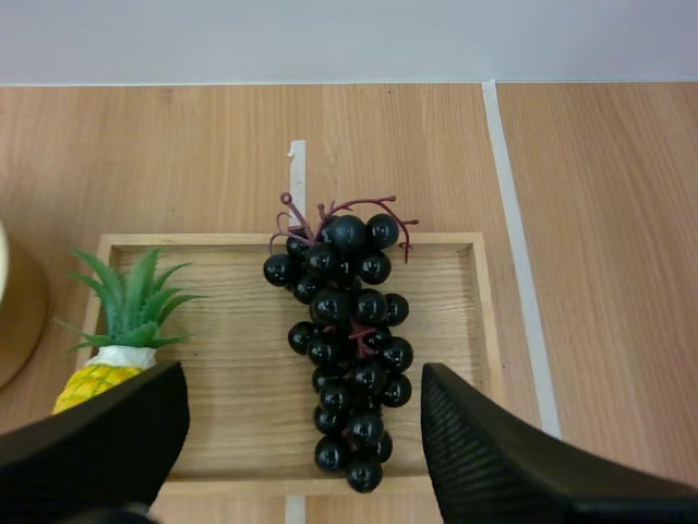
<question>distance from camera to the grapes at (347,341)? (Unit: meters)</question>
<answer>0.247 m</answer>
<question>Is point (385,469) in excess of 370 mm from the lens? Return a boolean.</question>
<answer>false</answer>
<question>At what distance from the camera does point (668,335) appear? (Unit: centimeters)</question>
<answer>29.1 cm</answer>
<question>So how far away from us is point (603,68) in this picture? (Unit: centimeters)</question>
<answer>35.1 cm</answer>
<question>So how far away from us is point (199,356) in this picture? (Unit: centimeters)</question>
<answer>27.3 cm</answer>
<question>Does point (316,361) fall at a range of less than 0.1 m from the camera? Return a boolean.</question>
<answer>false</answer>
